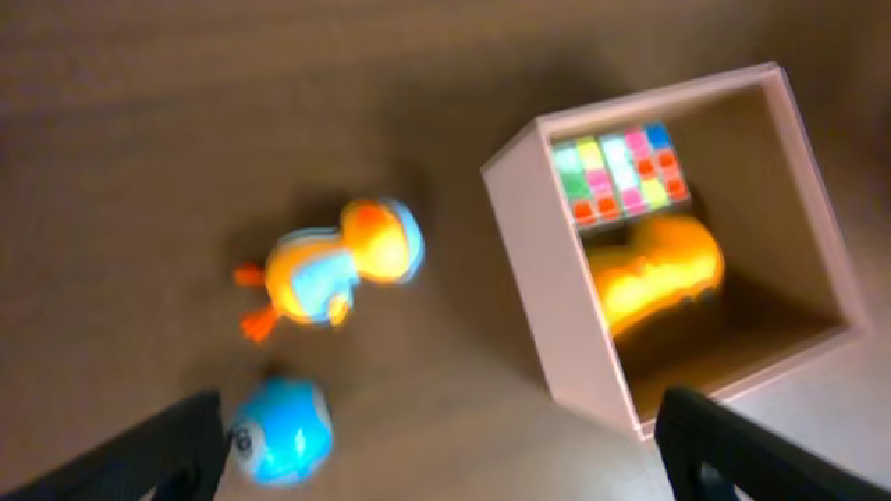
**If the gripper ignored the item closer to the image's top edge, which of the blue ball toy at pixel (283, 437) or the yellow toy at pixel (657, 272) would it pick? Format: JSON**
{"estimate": "the blue ball toy"}

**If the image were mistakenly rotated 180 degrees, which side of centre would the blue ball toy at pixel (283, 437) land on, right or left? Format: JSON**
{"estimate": "right"}

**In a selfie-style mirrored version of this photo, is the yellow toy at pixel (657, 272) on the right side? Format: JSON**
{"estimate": "no"}

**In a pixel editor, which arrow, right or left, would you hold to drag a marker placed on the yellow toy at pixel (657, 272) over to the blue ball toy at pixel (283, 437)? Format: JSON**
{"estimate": "left"}

